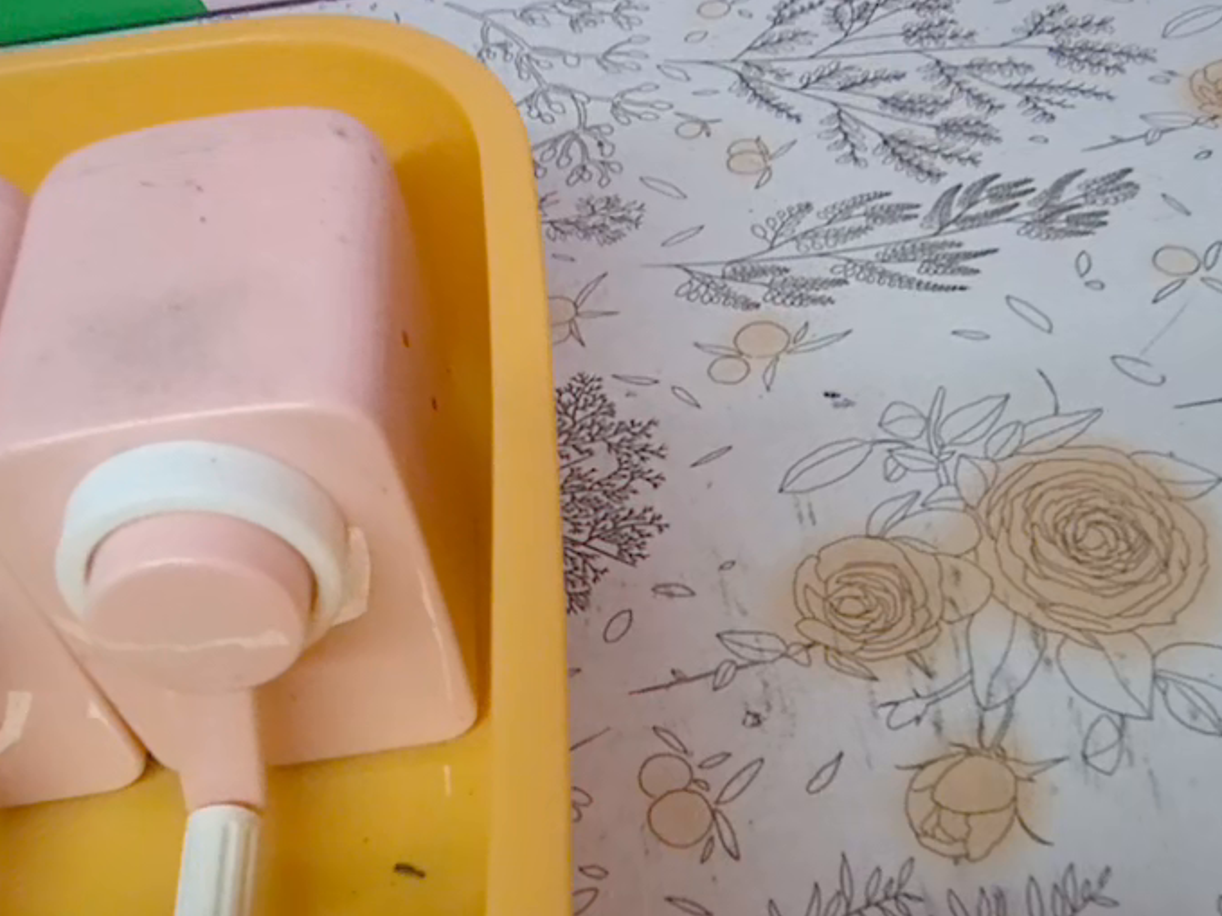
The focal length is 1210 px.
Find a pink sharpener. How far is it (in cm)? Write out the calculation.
Location: (204, 420)
Opposite edges: (16, 569), (418, 516)
Span in pixels = sqrt((418 - 16)^2 + (569 - 516)^2) = 405 px
Actual span: about 5.1 cm
Depth = focal length * actual span / span in pixels = 1210 * 5.1 / 405 = 15.2 cm
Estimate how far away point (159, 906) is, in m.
0.193
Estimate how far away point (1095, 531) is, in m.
0.218
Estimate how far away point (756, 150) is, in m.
0.299
